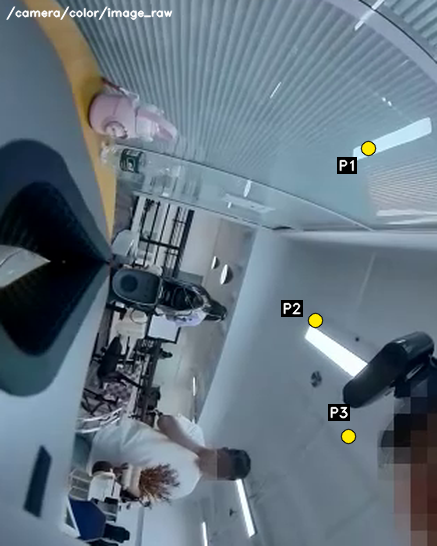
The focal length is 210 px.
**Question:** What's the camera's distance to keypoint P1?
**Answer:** 0.56 metres

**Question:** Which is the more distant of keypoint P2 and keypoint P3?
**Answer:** Keypoint P2

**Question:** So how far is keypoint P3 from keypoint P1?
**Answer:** 3.45 metres

